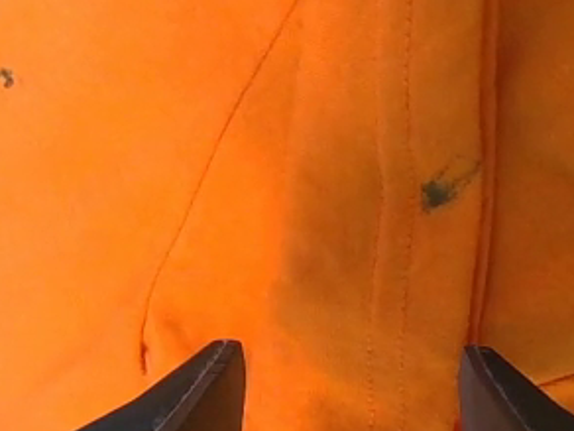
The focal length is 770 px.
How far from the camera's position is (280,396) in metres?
0.169

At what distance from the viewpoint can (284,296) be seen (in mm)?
163

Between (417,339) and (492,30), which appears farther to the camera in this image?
(417,339)

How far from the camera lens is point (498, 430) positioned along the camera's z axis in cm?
10.7

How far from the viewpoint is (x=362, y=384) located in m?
0.157

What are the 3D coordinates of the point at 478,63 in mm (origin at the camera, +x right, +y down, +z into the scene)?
(33, -26, 130)

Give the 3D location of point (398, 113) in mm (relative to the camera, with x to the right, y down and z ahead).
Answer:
(20, -18, 139)

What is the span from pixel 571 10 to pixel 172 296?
0.398 ft

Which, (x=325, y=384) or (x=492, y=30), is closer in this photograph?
(x=492, y=30)

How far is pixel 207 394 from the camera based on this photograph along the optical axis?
11.6 centimetres

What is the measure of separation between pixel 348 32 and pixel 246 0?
3.0 cm

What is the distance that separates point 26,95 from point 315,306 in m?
0.106

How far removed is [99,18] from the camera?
19.0 cm

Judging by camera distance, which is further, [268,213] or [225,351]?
[268,213]

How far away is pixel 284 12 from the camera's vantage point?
157mm

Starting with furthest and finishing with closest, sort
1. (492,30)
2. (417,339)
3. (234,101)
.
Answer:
(234,101)
(417,339)
(492,30)

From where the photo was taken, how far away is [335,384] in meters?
0.160

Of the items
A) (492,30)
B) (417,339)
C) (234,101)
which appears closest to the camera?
(492,30)

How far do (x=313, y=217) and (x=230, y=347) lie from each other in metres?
0.031

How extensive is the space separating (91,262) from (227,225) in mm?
57

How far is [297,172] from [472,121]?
3.8cm

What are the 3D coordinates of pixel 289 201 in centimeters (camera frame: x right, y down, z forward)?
(0.1, -0.3, 15.7)

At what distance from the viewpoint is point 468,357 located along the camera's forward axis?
140mm
